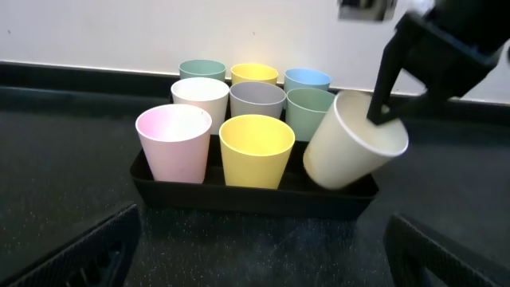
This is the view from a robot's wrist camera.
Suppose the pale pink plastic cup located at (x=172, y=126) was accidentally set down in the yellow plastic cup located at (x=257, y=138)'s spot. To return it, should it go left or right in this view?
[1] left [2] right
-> [1] left
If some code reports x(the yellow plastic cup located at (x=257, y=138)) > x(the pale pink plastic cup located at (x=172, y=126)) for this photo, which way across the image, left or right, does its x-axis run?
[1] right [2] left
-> [1] right
